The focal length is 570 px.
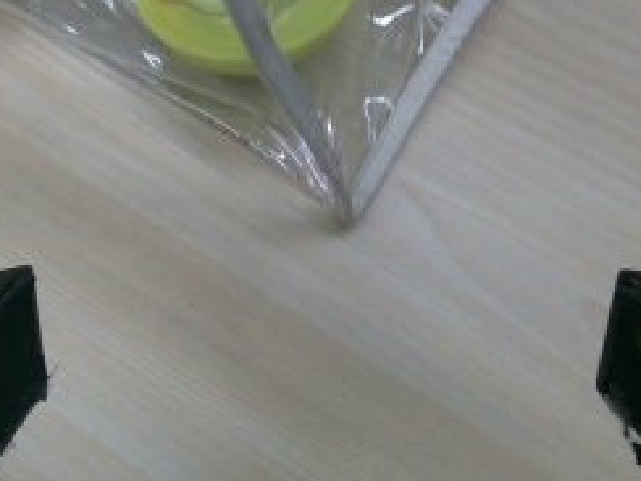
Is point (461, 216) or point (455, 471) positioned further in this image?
point (461, 216)

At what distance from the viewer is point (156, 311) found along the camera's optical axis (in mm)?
219

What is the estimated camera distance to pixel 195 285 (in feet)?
0.732

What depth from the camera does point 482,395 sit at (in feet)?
0.733

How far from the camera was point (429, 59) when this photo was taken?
0.248 metres

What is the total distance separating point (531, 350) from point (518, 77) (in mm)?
118

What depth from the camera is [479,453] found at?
21.8cm

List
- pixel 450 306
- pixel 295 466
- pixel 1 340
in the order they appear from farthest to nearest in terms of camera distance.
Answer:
pixel 450 306 → pixel 295 466 → pixel 1 340

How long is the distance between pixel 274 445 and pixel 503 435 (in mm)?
86

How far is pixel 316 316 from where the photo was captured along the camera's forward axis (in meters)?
0.225

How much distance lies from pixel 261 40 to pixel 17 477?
17.7 centimetres

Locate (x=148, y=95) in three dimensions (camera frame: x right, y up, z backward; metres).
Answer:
(-0.075, 0.062, -0.242)

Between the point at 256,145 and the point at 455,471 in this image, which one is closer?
the point at 455,471

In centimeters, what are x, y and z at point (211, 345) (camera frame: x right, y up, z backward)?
(-4.2, -4.1, -21.8)

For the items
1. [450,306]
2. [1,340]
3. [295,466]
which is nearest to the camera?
[1,340]

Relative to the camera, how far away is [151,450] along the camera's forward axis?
0.206 metres

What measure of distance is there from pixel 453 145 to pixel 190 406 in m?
0.151

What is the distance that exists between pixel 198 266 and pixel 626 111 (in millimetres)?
195

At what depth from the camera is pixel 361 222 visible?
23.6cm

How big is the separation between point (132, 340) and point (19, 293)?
14.4 cm

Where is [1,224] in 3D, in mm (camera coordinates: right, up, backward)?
(-130, 7, -222)

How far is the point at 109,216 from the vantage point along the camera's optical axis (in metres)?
0.227

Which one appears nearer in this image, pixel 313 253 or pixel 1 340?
pixel 1 340
